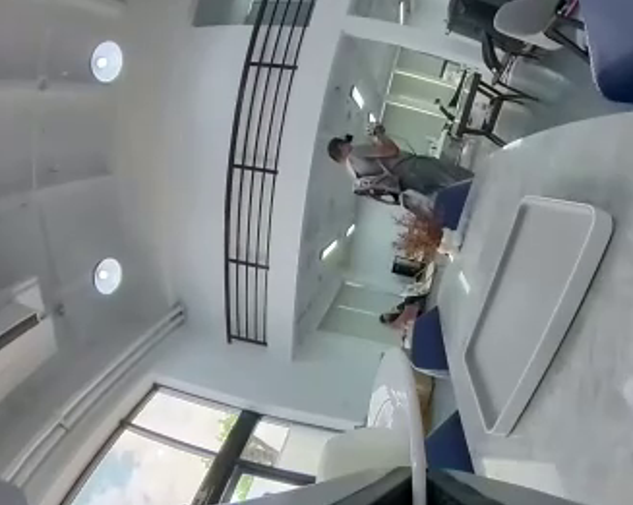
pixel <304, 269> or pixel <258, 467> in front = pixel <258, 467>
camera-to-pixel <314, 215> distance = 5.09 meters
pixel <254, 432> observed depth = 4.11 meters
depth to pixel <192, 469> = 3.51 meters
range to pixel <223, 327> = 5.71 meters
distance camera to pixel <225, 413> = 4.47 meters
